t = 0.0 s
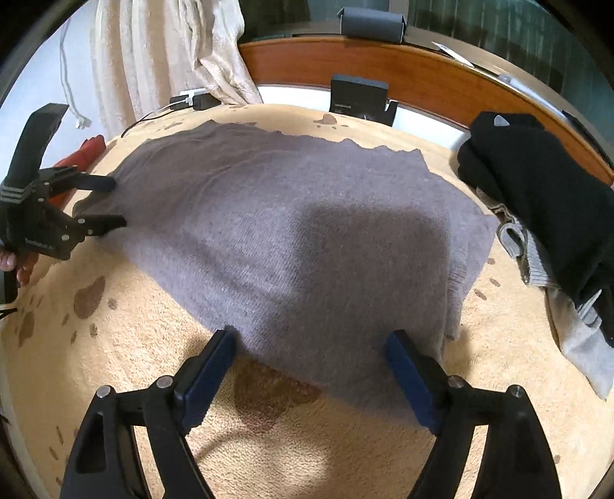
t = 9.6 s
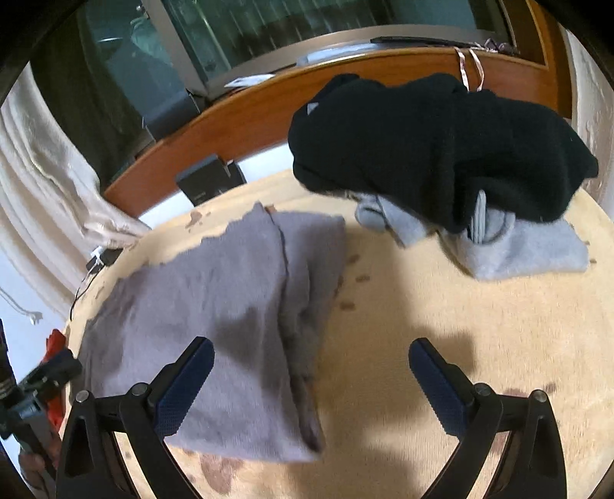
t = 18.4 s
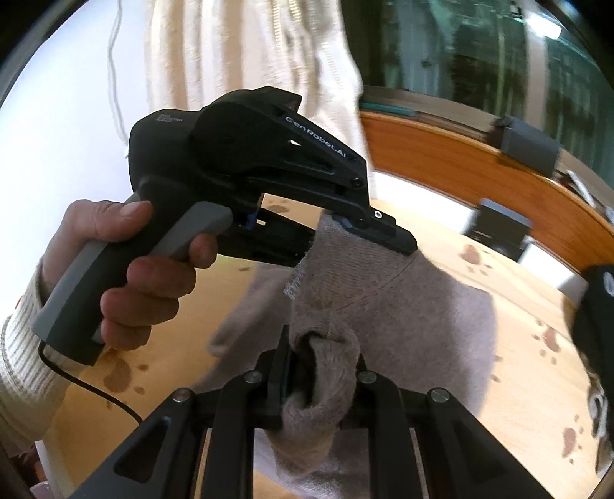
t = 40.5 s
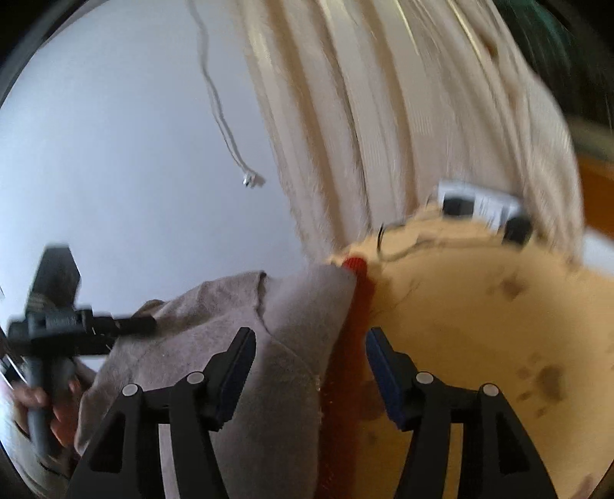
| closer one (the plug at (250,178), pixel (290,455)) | pixel (290,455) |
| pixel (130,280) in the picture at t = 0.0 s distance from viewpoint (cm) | 13.5 |
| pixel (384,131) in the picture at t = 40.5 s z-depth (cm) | 43.3 |
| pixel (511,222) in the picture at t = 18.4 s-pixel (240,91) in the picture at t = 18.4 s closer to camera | pixel (240,91) in the picture at t = 18.4 s |
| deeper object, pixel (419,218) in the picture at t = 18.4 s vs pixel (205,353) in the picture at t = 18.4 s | pixel (419,218) in the picture at t = 18.4 s |
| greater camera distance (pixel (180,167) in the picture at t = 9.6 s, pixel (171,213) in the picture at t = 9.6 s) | pixel (171,213) in the picture at t = 9.6 s |
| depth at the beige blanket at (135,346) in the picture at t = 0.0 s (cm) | 10.7 |
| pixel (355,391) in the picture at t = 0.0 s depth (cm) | 10.0 |
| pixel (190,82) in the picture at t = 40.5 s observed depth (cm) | 62.1 |
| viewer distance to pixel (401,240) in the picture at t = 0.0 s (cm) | 14.0 |
